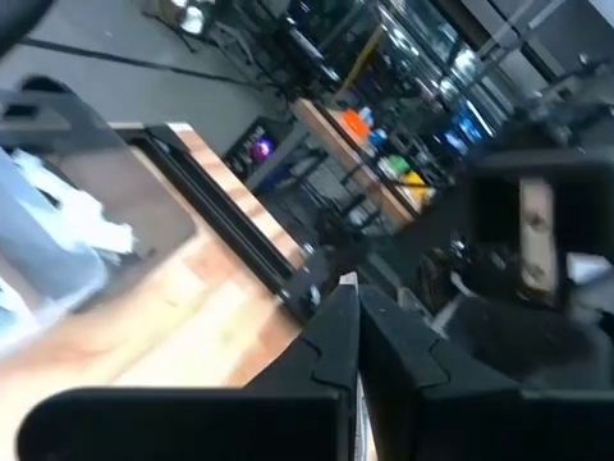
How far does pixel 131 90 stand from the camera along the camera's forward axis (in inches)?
104.16

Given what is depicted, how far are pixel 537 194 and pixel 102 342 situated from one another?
363 mm

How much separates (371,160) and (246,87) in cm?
302.6

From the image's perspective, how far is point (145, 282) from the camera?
1.488 ft

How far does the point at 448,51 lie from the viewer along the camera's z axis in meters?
3.930

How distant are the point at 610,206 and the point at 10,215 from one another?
394mm

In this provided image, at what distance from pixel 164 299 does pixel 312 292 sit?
23.9 centimetres

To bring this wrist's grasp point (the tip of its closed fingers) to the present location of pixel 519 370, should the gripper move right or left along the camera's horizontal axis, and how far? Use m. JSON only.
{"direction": "right", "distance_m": 0.066}

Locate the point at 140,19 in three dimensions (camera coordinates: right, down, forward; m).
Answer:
(-1.437, -1.816, 3.611)

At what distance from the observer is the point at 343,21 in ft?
13.848

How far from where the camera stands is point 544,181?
148mm

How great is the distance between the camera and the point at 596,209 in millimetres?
138

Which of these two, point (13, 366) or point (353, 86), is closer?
point (13, 366)

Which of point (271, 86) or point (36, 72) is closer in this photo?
point (36, 72)

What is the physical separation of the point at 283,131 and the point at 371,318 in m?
2.591

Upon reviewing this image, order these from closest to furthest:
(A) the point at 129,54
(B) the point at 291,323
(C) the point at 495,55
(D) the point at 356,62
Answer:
(B) the point at 291,323, (A) the point at 129,54, (C) the point at 495,55, (D) the point at 356,62

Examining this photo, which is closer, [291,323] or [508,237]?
[508,237]

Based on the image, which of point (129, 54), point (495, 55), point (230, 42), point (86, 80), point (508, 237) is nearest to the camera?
point (508, 237)

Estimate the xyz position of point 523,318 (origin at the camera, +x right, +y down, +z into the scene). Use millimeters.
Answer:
(83, 33, 154)

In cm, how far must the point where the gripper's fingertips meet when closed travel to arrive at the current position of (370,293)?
1.1

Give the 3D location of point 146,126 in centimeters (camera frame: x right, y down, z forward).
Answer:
(-24.4, -15.9, 63.8)

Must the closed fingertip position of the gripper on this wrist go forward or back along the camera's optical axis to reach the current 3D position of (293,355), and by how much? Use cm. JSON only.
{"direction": "back", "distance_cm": 4.1}

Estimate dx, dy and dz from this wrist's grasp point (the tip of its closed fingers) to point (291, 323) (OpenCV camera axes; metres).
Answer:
(-0.036, 0.114, 0.493)

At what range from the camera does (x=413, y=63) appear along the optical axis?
4011 millimetres

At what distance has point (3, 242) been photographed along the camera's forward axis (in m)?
0.345

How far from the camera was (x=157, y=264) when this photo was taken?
42.4 centimetres

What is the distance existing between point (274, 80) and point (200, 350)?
4.502 m
